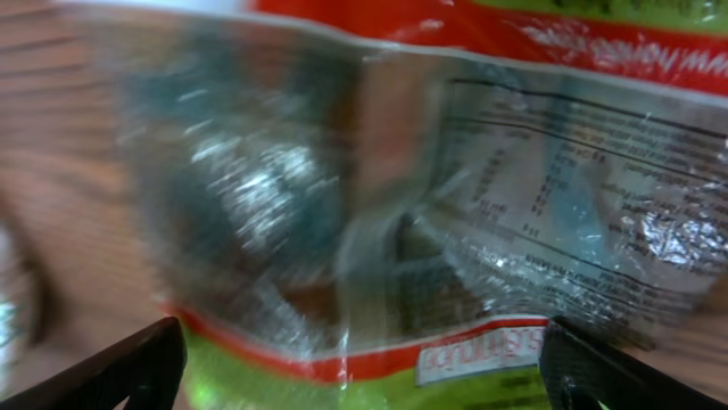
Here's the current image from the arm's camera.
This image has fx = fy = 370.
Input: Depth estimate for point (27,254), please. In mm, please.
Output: 175 millimeters
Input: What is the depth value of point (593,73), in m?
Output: 0.073 meters
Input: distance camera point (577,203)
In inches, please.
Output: 3.3 inches
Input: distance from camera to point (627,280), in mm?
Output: 85 millimeters
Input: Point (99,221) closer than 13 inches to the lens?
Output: Yes
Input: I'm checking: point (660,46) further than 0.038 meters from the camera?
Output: Yes
